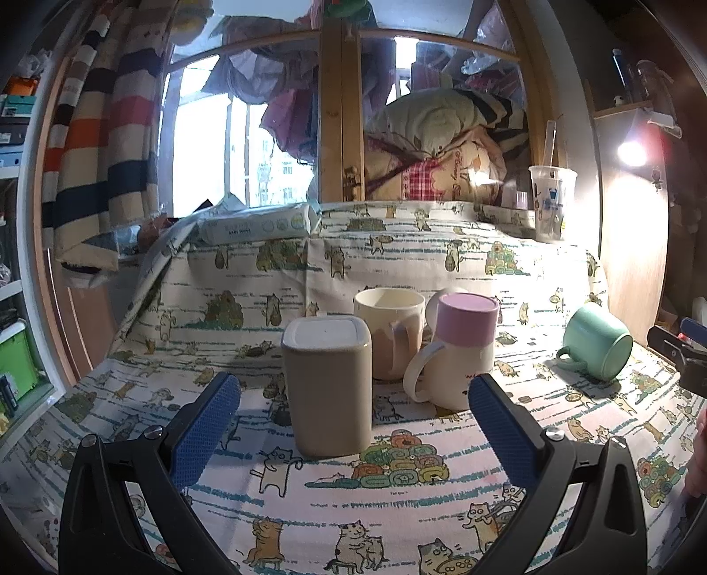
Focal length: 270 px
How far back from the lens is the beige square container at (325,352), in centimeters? 17.3 cm
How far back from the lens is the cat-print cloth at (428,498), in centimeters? 15.1 cm
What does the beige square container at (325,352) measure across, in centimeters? 6.1 cm
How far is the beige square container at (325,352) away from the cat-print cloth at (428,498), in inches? 5.2 in
